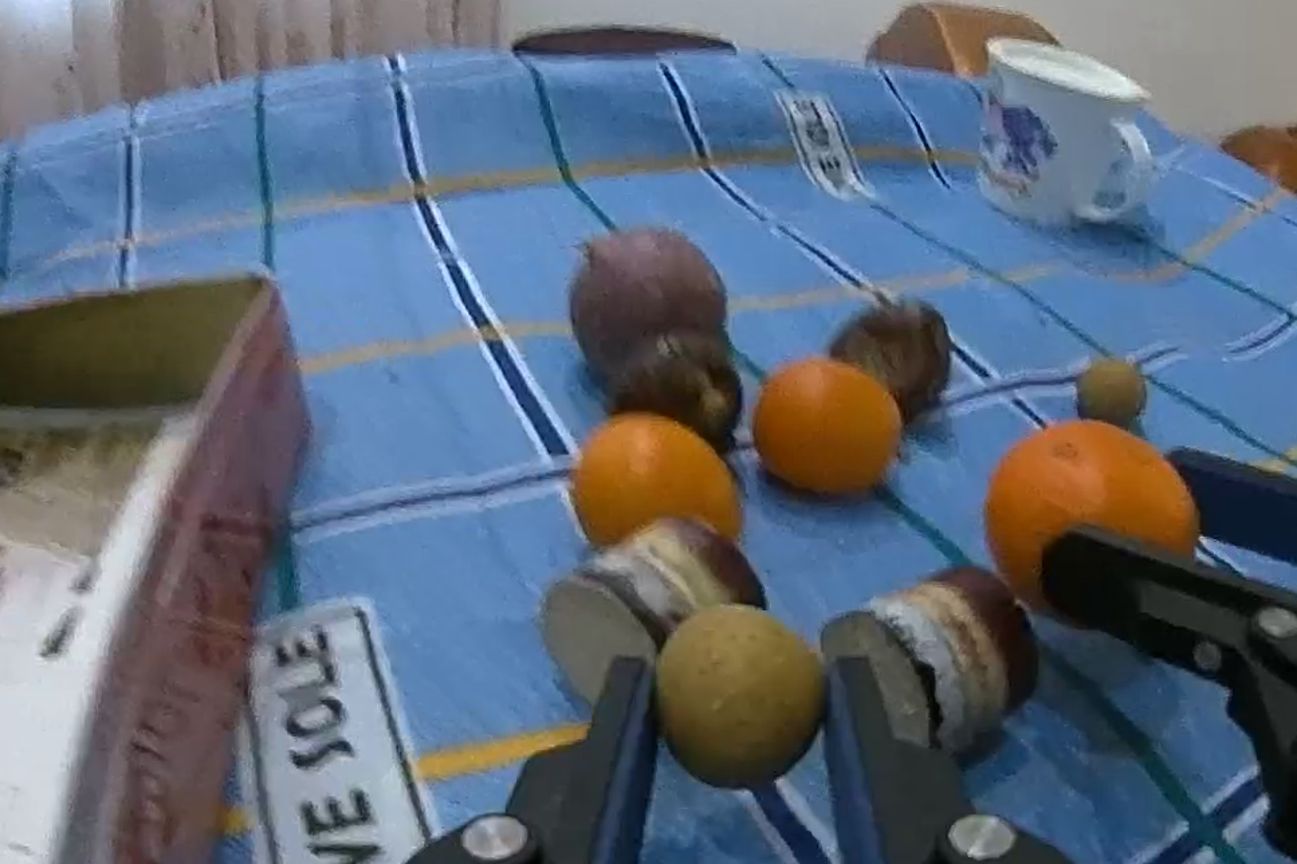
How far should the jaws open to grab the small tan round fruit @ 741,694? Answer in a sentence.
The true width of the small tan round fruit @ 741,694 is 2.3 centimetres.
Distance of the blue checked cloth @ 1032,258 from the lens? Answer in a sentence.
From the viewpoint of this photo, the blue checked cloth @ 1032,258 is 39.4 centimetres away.
